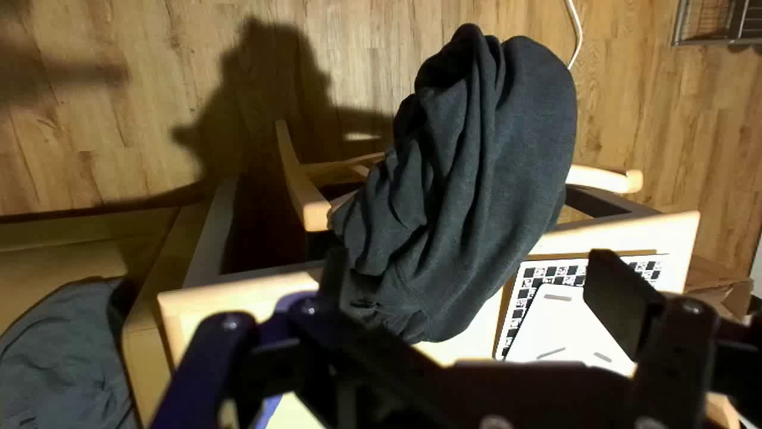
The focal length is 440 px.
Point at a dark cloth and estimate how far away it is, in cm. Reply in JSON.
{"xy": [443, 222], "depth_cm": 42.7}
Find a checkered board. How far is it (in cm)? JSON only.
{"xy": [559, 271], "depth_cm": 71.1}
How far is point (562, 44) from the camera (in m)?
1.436
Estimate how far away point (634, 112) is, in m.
1.623
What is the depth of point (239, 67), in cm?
120.6
